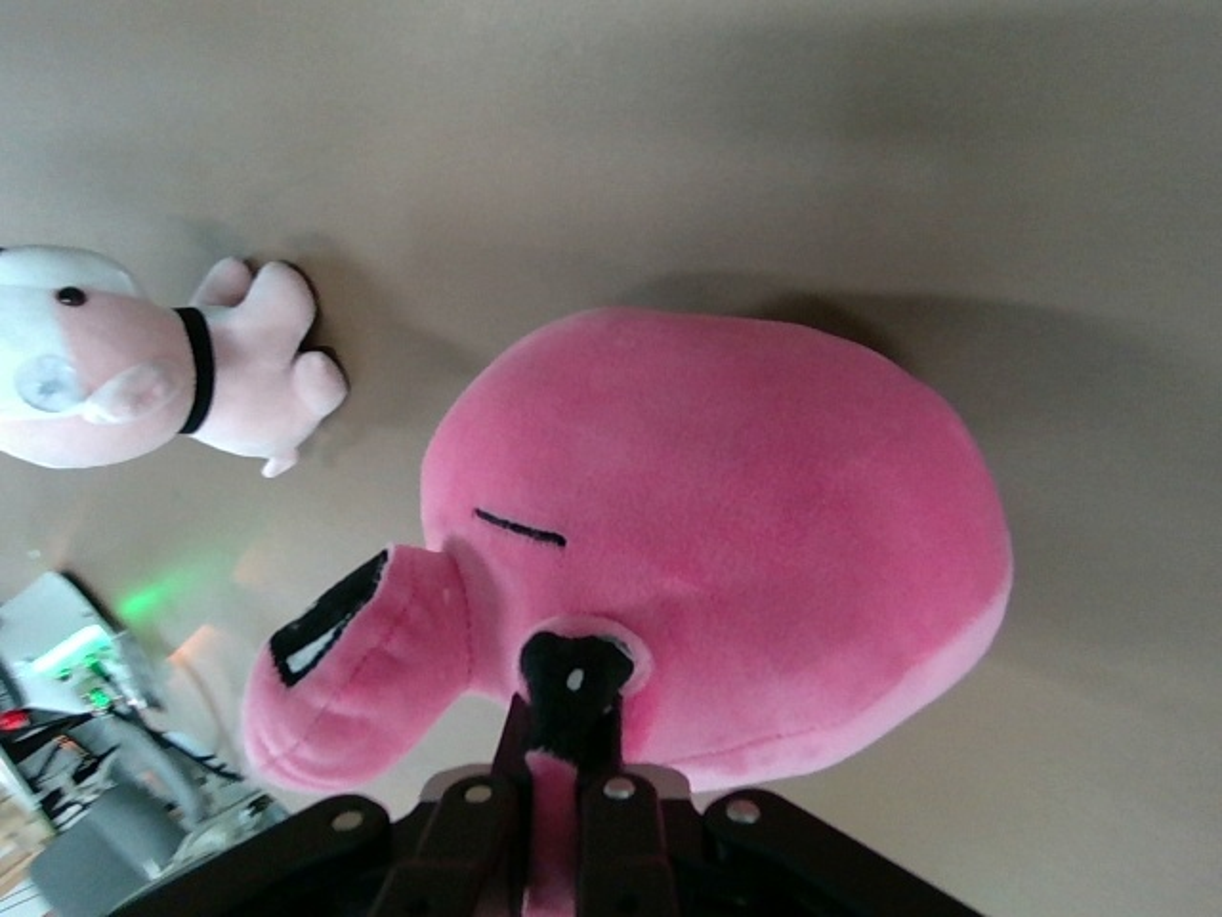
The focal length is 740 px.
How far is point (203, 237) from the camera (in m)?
0.482
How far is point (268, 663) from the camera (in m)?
0.144
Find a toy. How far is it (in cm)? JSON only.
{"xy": [739, 501], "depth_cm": 16.0}
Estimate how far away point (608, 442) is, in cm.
17.0
